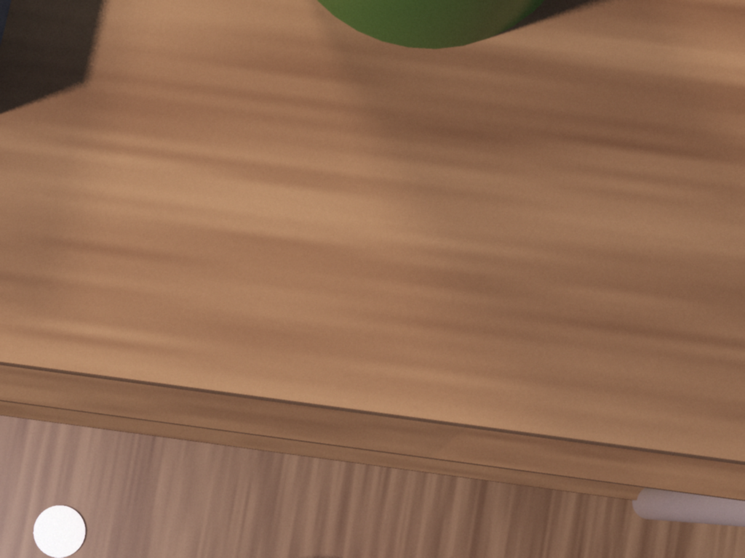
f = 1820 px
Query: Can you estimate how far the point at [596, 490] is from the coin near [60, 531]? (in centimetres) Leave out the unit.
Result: 26.2
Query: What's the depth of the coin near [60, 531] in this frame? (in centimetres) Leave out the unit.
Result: 89.0
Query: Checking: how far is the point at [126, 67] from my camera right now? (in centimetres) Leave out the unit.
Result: 34.8
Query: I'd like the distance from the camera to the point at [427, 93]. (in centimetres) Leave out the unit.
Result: 34.8
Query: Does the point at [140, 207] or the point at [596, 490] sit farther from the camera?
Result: point at [596, 490]
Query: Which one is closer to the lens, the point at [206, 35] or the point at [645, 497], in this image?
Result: point at [206, 35]
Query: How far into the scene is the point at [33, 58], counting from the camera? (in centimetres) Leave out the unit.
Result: 34.9
